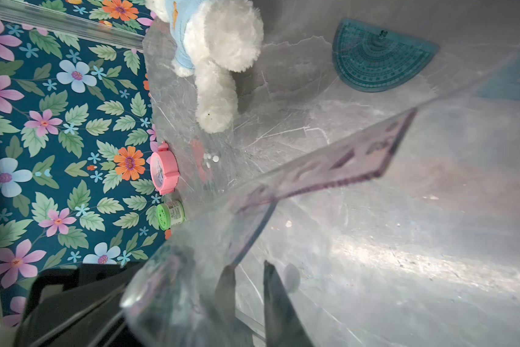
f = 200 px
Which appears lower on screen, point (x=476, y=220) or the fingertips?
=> the fingertips
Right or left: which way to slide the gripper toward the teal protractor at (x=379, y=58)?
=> right
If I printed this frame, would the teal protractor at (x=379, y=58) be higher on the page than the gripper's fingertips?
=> yes
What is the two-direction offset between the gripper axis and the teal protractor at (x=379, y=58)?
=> right 13.8 cm, up 8.1 cm
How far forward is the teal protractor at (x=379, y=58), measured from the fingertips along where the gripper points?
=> 17.1 cm
